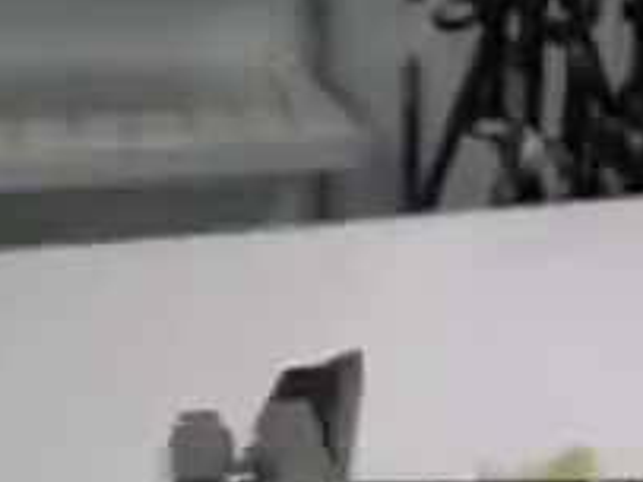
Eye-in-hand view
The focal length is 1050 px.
Does the surface at (517,87) fall at a range of less than 8ft from the camera? Reply YES or NO.
YES
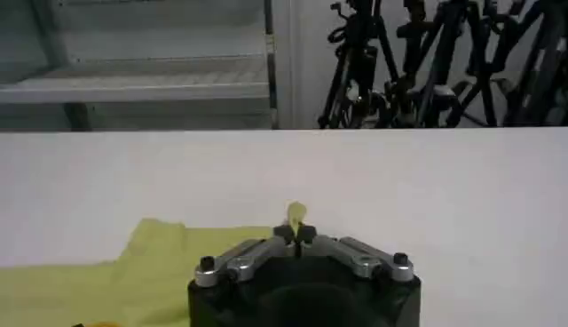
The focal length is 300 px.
Does the surface at (19,122) fall at a range of less than 2ft from the camera? Reply YES or NO.
NO
